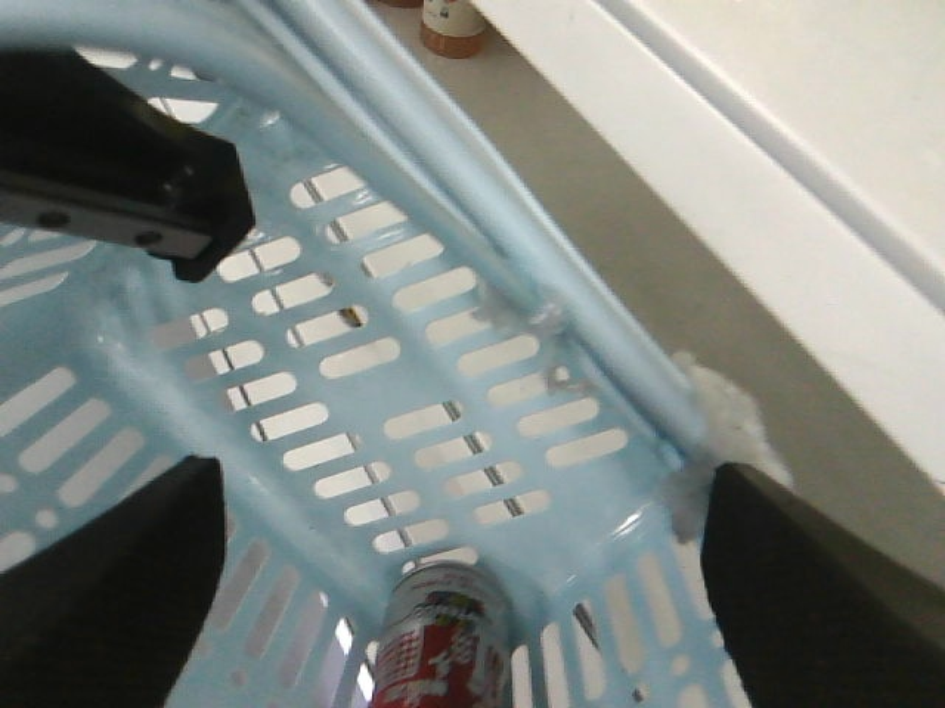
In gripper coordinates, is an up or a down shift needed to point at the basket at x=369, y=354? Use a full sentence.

In the gripper's frame, the vertical direction toward the basket at x=369, y=354 is down.

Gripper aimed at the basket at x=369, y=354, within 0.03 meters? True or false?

false

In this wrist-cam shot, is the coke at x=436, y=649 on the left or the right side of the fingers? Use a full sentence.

Measured against the claw, the coke at x=436, y=649 lies left.

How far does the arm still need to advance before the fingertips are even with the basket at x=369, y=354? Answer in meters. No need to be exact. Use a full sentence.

In the gripper's forward direction, the gap from the tips to the basket at x=369, y=354 measures 0.18 meters.

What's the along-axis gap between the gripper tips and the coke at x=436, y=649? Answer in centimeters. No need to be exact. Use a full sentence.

The approach-axis offset between the TCP and the coke at x=436, y=649 is 13 centimeters.

